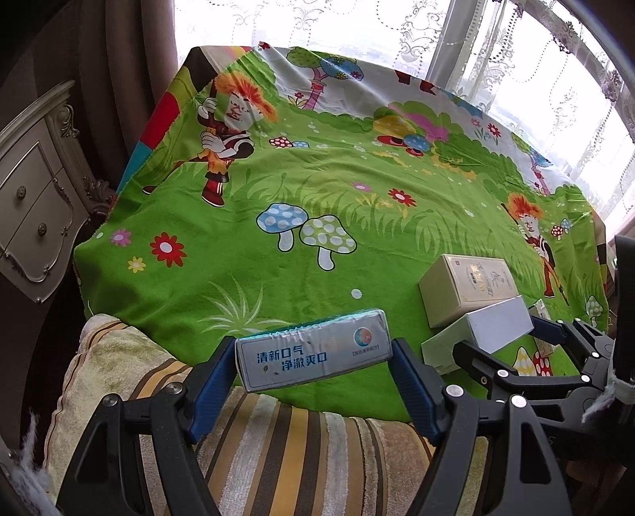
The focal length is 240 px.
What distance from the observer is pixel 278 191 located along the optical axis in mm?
271

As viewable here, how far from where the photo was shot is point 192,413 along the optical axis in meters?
0.06

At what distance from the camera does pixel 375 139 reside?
15.59 inches

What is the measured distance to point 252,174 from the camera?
0.28 m

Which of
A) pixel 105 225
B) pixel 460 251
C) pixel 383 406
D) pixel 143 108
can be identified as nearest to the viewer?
pixel 383 406

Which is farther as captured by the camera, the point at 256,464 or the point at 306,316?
the point at 306,316

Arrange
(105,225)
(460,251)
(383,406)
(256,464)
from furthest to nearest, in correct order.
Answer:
(460,251)
(105,225)
(383,406)
(256,464)

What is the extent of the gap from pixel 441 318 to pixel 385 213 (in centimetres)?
14.7

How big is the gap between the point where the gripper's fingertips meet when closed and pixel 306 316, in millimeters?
67

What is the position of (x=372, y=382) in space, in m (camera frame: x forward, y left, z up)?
(0.176, -0.047, -0.085)

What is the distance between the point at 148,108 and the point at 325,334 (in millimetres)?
584

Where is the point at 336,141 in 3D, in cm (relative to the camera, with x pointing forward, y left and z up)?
(37.1, -3.9, 22.7)

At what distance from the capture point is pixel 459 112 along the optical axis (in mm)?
405

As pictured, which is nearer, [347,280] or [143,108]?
[347,280]

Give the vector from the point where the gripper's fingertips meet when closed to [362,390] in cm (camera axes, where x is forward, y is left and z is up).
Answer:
(4.2, -3.9, -5.5)

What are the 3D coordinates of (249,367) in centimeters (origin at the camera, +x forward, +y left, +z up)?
(9.6, 2.7, -3.9)

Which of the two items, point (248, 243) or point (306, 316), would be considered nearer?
point (306, 316)

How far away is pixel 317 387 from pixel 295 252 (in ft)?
0.40

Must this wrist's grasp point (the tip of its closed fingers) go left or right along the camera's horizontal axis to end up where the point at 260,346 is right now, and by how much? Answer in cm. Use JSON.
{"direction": "left", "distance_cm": 2.2}

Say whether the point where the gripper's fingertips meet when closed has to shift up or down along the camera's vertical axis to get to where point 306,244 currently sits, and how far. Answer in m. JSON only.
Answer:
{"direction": "up", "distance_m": 0.064}

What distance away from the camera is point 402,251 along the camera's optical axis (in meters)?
0.26

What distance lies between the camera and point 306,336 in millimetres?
104

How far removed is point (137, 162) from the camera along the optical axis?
0.656ft

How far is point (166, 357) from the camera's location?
13.6 cm

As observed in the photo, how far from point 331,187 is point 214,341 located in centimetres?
22.5

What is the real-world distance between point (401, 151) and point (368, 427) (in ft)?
1.44

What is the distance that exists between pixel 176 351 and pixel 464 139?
62.5 centimetres
